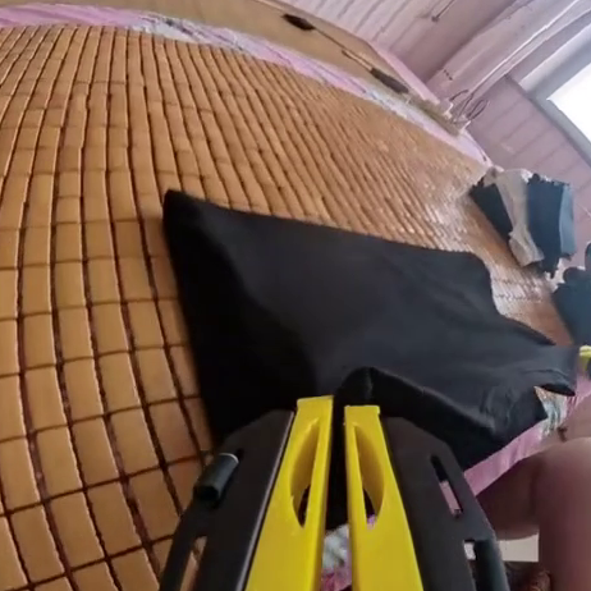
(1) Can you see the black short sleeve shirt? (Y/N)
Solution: Y
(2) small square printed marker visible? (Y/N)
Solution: N
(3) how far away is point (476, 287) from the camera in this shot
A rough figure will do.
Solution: Around 59 centimetres.
